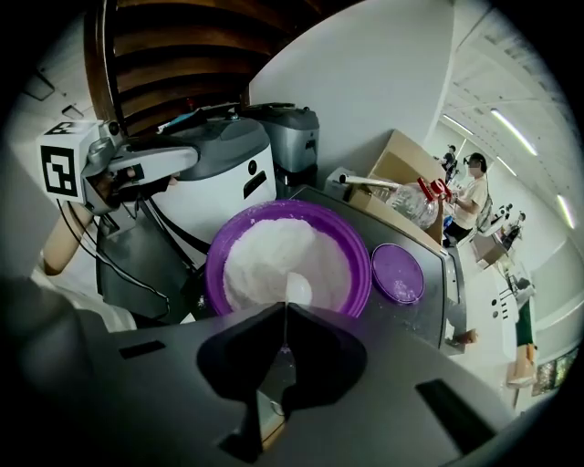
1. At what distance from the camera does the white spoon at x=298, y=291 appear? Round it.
5 inches
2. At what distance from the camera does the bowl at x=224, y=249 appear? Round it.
6 inches
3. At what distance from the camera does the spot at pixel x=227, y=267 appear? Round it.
6 inches
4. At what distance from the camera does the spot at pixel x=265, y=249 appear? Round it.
7 inches
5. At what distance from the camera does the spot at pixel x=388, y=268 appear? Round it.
11 inches
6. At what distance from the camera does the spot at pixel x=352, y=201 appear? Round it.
23 inches
